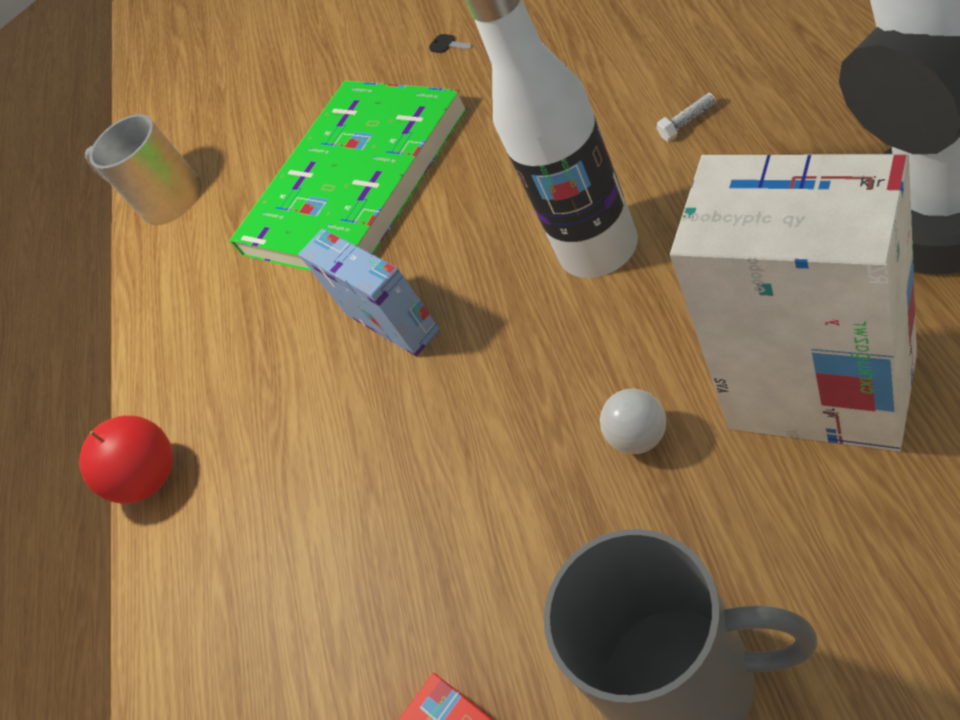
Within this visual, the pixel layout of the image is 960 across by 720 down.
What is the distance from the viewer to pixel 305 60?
3.288 feet

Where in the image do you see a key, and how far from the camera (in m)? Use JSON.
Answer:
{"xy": [446, 44], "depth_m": 0.922}

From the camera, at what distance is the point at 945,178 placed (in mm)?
558

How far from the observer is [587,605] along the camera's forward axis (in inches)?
19.57

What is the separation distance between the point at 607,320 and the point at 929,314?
0.660 ft

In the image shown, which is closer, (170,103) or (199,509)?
(199,509)

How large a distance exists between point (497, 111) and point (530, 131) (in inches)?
1.01

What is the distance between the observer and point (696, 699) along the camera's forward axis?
438mm

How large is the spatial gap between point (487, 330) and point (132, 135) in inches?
17.29

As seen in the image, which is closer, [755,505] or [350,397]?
[755,505]

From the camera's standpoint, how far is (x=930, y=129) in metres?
0.512

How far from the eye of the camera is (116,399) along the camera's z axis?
0.816 m

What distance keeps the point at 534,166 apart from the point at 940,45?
0.776 feet

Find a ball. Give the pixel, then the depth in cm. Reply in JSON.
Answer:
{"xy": [633, 421], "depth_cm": 58.0}

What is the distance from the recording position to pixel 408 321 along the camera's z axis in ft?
2.291

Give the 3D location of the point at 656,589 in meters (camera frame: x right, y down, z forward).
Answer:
(0.093, 0.121, 0.517)

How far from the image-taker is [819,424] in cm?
55.3

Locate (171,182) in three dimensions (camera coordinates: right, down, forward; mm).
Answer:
(-285, -164, 907)

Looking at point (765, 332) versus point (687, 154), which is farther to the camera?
point (687, 154)
